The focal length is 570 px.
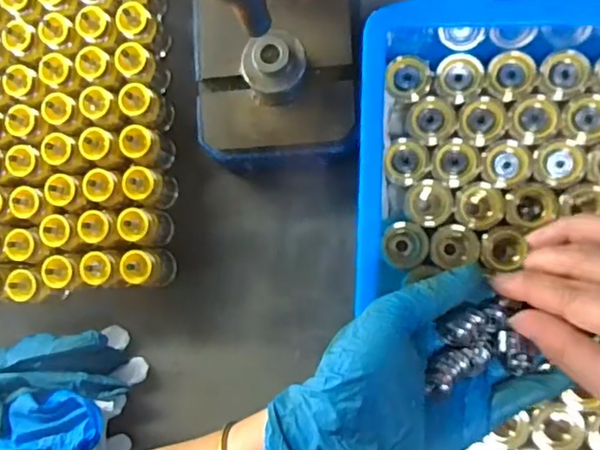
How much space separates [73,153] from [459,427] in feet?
1.11

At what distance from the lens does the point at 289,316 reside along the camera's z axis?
46.3cm

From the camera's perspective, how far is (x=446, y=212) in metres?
0.39

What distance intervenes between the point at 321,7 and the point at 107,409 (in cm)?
34.7

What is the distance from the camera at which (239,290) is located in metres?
0.47

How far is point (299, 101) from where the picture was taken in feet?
1.43

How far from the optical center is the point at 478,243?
38.5 centimetres

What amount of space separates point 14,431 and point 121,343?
0.355 ft

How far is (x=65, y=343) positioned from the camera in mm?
435

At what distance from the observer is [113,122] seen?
45.1 centimetres

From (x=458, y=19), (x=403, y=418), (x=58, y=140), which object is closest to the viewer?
(x=403, y=418)

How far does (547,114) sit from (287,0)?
19.7 cm

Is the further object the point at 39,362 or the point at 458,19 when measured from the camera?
the point at 39,362

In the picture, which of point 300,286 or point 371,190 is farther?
point 300,286

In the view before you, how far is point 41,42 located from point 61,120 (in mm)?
73

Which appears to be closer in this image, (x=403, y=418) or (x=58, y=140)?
(x=403, y=418)

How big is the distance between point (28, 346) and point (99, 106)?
0.20 metres

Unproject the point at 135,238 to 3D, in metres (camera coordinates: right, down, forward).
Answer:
(-0.125, 0.010, 0.424)

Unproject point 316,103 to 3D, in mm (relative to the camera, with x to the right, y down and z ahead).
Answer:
(10, -91, 436)

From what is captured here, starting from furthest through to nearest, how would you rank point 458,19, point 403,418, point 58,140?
point 58,140 → point 458,19 → point 403,418

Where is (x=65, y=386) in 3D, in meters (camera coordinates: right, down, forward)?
(-0.188, 0.129, 0.440)

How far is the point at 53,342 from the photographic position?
44.0 cm

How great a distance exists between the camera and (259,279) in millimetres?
469
